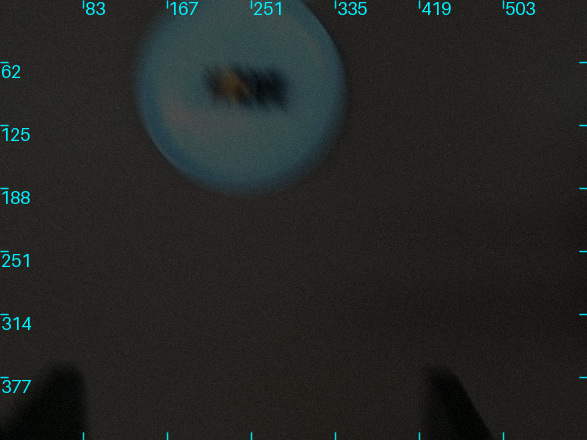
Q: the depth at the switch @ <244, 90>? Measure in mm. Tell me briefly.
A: 500 millimetres, roughly.
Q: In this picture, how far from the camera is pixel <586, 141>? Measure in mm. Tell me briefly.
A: Around 531 millimetres.
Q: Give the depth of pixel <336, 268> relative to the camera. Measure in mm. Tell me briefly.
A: Estimated at 551 millimetres.
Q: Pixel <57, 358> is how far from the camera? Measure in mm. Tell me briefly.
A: Close to 569 millimetres.
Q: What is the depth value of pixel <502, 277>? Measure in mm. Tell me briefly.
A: About 546 millimetres from the camera.
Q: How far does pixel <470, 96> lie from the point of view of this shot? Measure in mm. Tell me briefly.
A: 530 millimetres.
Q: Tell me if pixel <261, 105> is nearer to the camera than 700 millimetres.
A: Yes.
